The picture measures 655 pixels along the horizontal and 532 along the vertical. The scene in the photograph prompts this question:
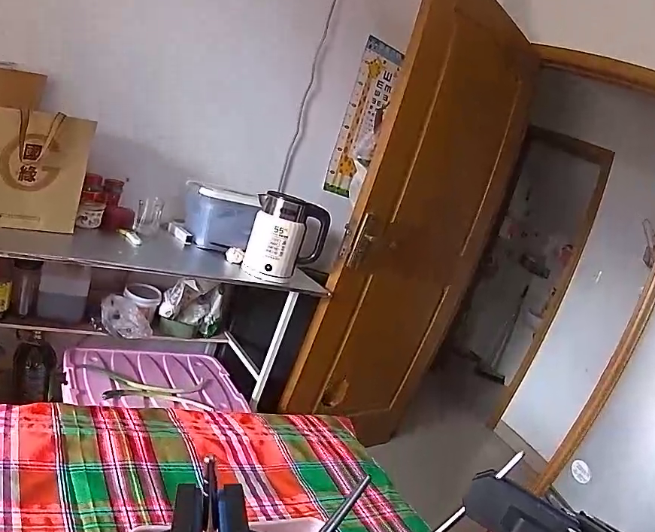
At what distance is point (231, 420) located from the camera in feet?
2.009

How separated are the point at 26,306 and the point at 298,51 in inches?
50.59

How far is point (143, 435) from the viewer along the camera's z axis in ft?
1.617

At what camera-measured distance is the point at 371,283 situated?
1.551 metres

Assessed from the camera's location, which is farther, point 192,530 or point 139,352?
point 139,352

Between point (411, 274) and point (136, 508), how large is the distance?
1399 mm

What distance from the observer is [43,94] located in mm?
1156

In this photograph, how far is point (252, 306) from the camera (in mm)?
1586

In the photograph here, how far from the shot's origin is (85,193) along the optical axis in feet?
4.112

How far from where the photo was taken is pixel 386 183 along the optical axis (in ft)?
4.637

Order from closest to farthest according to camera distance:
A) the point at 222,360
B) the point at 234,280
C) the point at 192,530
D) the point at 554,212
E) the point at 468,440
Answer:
1. the point at 192,530
2. the point at 234,280
3. the point at 222,360
4. the point at 468,440
5. the point at 554,212

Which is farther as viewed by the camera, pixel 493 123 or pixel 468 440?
pixel 468 440

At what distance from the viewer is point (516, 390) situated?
283.6 centimetres

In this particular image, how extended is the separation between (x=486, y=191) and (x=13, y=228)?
5.457 ft

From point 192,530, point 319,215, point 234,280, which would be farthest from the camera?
point 319,215

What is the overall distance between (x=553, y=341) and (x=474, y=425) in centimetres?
76.3

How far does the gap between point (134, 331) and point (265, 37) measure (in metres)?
1.115

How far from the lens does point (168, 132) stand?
4.684 ft

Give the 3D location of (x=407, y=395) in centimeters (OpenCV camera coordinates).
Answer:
(38.5, 57.4, 206.3)

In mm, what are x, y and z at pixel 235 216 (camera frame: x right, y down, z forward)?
(-278, -156, 1409)

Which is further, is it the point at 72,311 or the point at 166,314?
the point at 166,314

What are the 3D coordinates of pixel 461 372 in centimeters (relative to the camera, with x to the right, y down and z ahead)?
(114.0, 81.7, 369.1)

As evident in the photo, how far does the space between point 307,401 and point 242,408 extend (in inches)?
13.08
